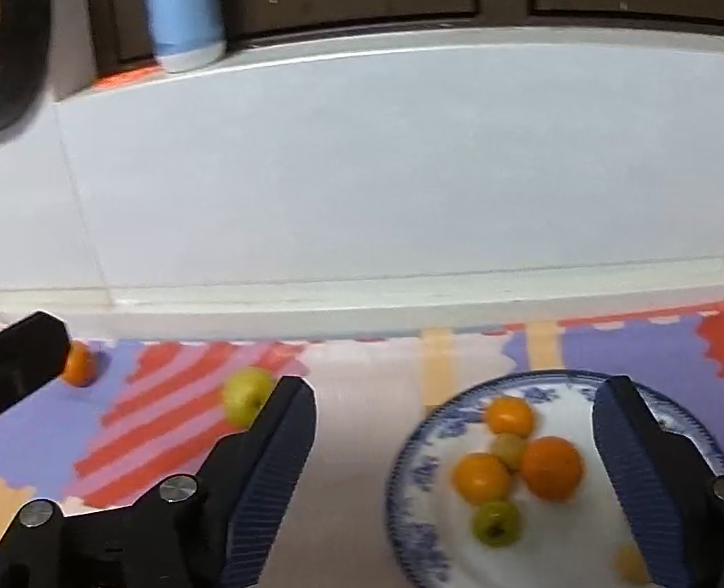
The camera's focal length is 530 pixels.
the spot at pixel (537, 84) distance from viewpoint - 33.5cm
distance from camera to the spot at pixel (557, 499) - 29.1cm
distance from camera to the spot at pixel (422, 239) - 41.5cm
the spot at pixel (561, 353) or the spot at pixel (654, 125) farther away - the spot at pixel (561, 353)
